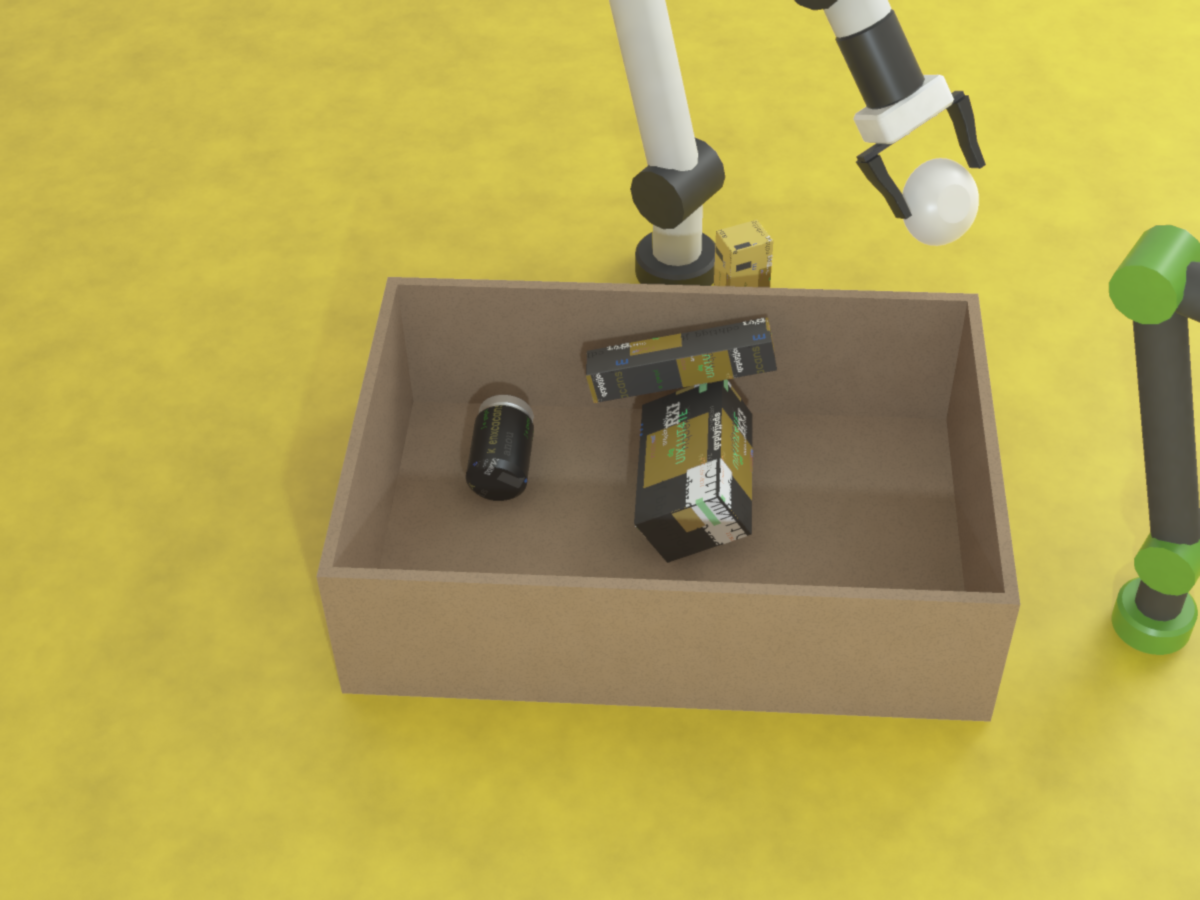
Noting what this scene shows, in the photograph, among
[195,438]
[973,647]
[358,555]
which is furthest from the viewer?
[195,438]

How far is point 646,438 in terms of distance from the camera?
1.71 m

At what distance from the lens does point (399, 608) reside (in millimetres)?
1480

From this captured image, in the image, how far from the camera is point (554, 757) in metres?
1.52

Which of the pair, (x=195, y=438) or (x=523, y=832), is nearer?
(x=523, y=832)

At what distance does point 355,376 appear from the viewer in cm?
187.8

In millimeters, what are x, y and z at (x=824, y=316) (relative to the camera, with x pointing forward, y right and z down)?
(1717, 228, -136)

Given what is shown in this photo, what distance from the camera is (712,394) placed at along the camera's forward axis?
5.583ft

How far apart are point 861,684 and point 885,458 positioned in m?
0.33

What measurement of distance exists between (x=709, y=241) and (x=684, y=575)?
48.3cm

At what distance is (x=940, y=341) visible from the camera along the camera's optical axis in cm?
173.1

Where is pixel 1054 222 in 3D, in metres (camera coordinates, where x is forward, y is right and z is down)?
(2.043, 0.550, -0.276)

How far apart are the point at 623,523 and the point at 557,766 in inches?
11.60

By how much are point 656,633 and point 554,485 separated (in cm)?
31.4

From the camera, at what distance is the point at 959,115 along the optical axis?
1647mm

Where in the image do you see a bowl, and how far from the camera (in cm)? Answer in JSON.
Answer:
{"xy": [940, 201], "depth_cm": 165.1}

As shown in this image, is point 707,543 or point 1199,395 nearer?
point 707,543

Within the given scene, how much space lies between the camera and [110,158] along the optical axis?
2.17 m
